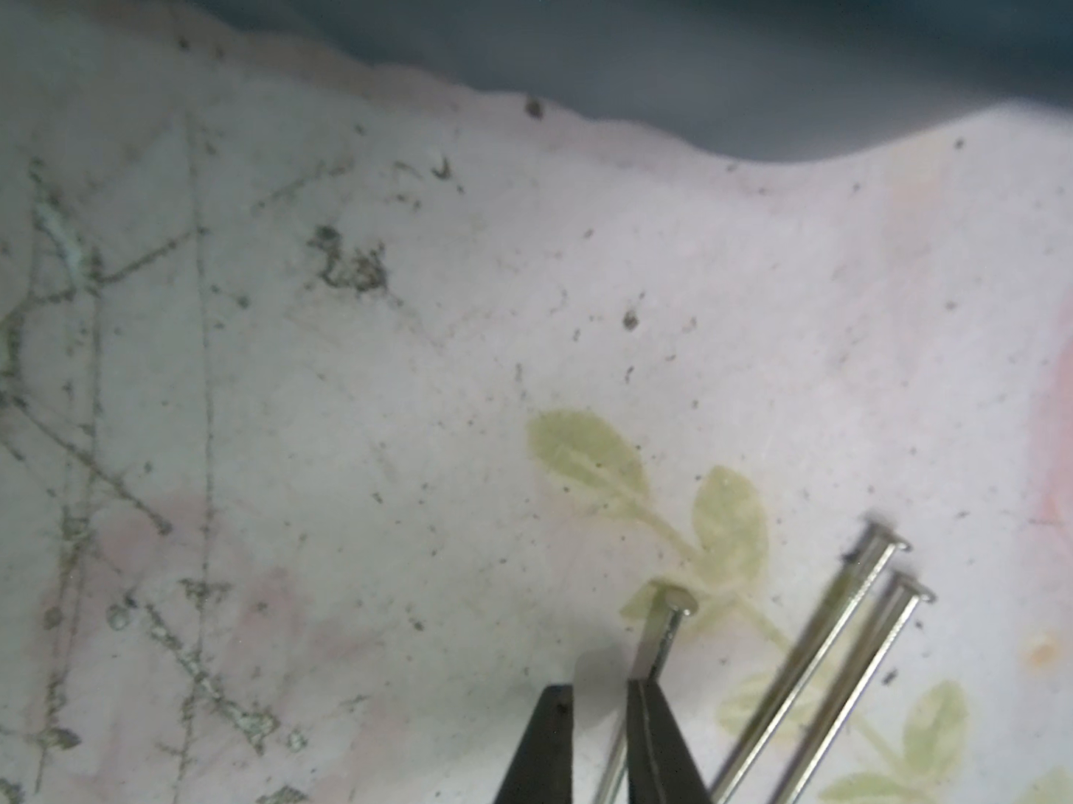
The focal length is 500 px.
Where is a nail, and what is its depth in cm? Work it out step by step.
Location: (883, 544)
Endpoints: (719, 772), (892, 532)
Size in the image = √((892 − 719)² + (772 − 532)²) = 296 px
Actual size ≈ 6.1 cm
Distance from the camera = focal length × actual size / size in the image = 500 × 6.1 / 296 = 10.3 cm
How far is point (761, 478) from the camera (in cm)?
9.4
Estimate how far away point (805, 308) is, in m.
0.087
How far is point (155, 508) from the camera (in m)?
0.091
